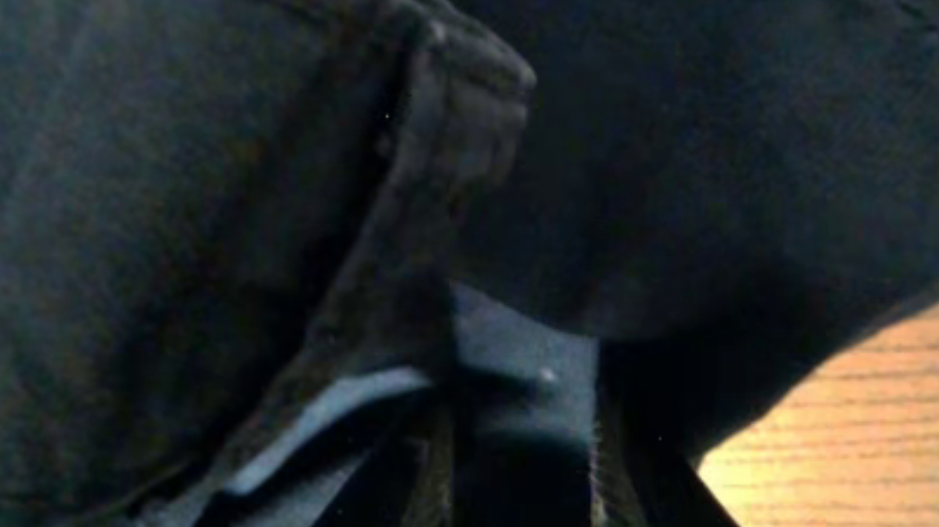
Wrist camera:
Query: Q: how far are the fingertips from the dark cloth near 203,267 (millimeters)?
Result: about 44 millimeters
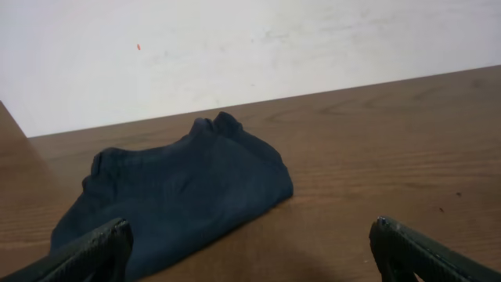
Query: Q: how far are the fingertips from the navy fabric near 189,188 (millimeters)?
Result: about 239 millimeters
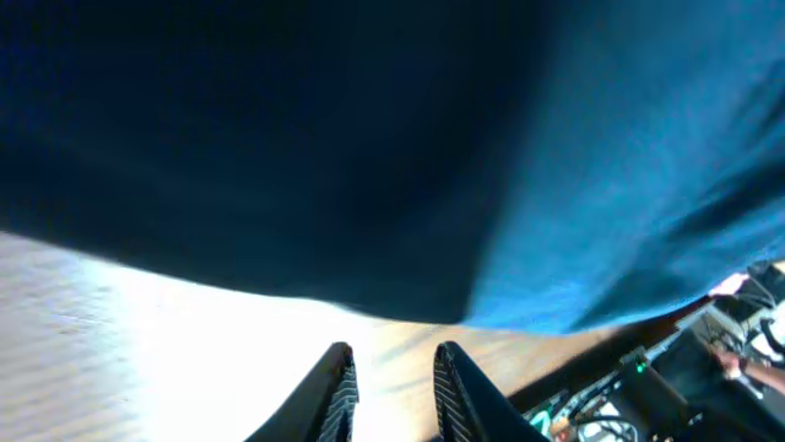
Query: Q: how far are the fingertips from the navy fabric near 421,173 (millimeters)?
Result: about 52 millimeters
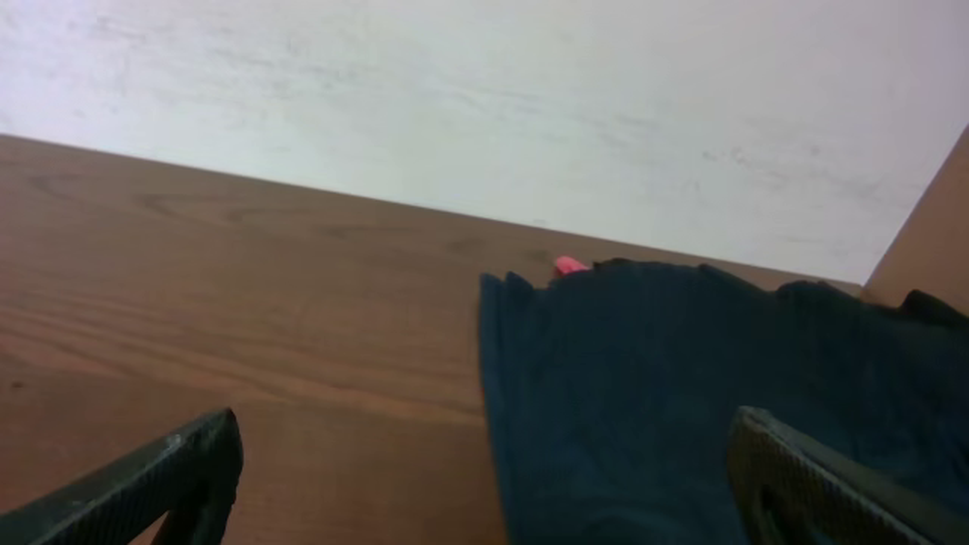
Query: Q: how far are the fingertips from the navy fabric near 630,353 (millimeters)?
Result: about 328 millimeters
